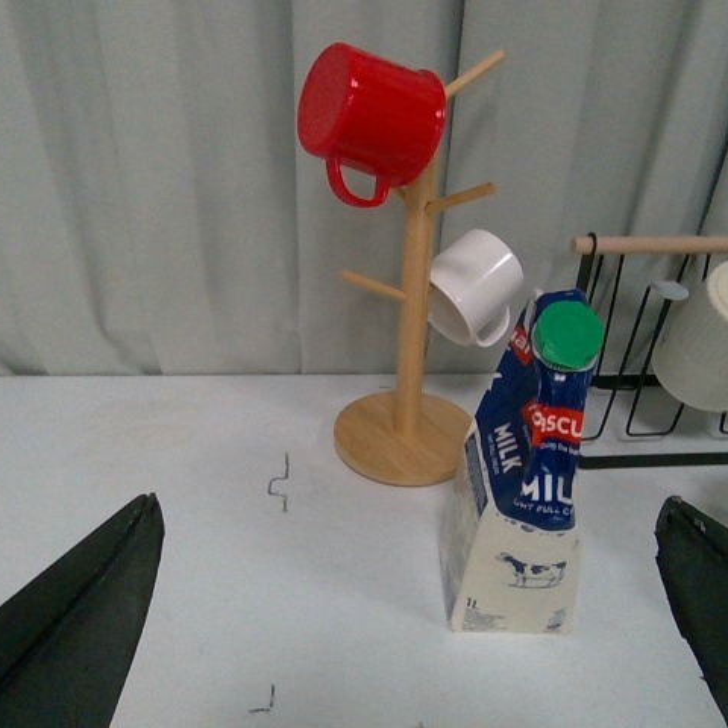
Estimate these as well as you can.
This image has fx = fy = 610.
which is narrower irl: the green cap at [571, 332] or the cup?
A. the green cap B. the cup
A

which way must the green cap at [571, 332] travel sideways to end up centred in the photo?
A. right B. left
B

The green cap at [571, 332] is fixed in place; which horizontal direction should the wooden mug tree be shifted to reach it?
A. right B. left
A

Looking through the camera, how would the green cap at [571, 332] have to move, left/right, up/down and forward/back, to end up at the cup at [475, 276]?
A. left: 0.00 m, up: 0.05 m and forward: 0.18 m B. left: 0.00 m, down: 0.05 m and forward: 0.18 m
A

Considering only the vertical axis of the image, is the cup down or up from the wooden mug tree?
A. up B. down
A

Measured from the camera, is the green cap at [571, 332] farther or closer than the wooden mug tree?
A. closer B. farther
A

